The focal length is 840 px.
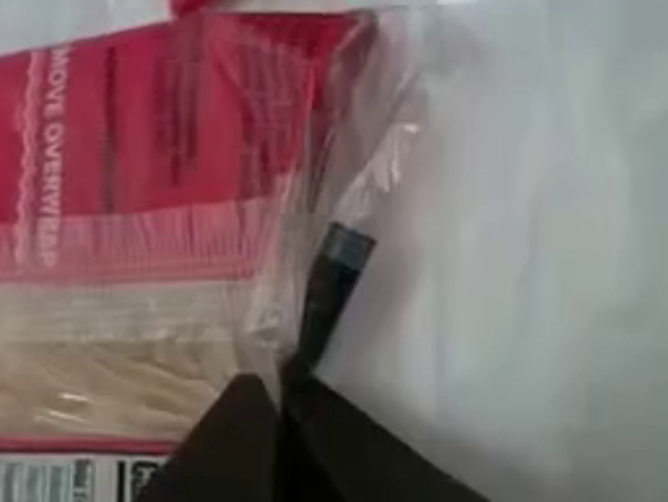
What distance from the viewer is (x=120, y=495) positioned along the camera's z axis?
10.0 cm

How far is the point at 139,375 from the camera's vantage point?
104 mm

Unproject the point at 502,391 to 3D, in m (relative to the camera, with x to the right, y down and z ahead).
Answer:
(0.018, 0.016, 0.098)

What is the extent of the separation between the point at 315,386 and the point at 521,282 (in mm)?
26

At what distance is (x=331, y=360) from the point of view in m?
0.106

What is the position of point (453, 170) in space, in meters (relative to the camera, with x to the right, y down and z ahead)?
(0.014, -0.010, 0.106)

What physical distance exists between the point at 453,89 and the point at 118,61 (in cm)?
4.5

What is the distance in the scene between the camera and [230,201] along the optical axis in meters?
0.103

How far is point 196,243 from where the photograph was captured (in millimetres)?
103

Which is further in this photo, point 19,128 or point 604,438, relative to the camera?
point 19,128

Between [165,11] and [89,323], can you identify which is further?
[165,11]

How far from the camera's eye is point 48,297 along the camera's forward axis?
10.7 cm

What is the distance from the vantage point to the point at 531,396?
0.319ft

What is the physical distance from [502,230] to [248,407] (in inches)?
1.42

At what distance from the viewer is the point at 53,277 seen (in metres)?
0.108

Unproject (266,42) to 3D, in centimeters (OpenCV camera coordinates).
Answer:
(-0.9, -2.6, 10.7)

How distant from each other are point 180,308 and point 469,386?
0.116 feet

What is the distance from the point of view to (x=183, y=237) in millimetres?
104

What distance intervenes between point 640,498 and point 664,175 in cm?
3.4

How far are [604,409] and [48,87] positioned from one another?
0.270 ft
